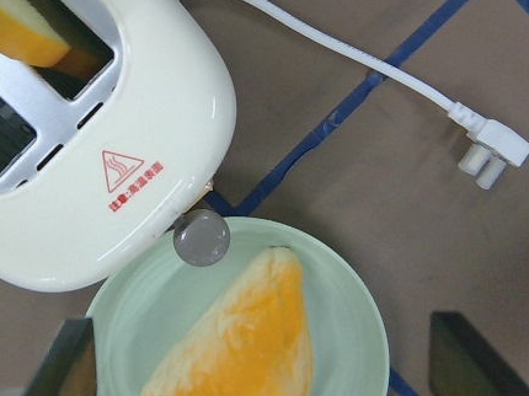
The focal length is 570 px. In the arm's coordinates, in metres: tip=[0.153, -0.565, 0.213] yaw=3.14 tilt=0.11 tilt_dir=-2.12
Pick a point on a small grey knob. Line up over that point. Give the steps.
Small grey knob: pixel (202, 234)
Spot straight below the gripper: (217, 206)
Offset right in the image ≈ -0.014 m
Offset up in the image ≈ 0.011 m (measured in the arm's xy plane; from this camera angle, the point appears below the landing spot)
Image right, in the arm's axes = (cos(yaw), sin(yaw)) = (cos(3.14), sin(3.14)) = (-1.000, 0.002)
Image up, in the arm's axes = (-sin(yaw), cos(yaw)) = (-0.002, -1.000)
Move = offset right * image right + offset up * image up = -0.014 * (-1.000, 0.002) + 0.011 * (-0.002, -1.000) = (0.014, -0.011) m
Goal = tip + move = (0.153, -0.565) + (0.014, -0.011) = (0.167, -0.576) m
Distance to move = sqrt(0.014^2 + (-0.011)^2) = 0.018 m
Lined up already (within 0.02 m)? 0.018 < 0.02, so yes
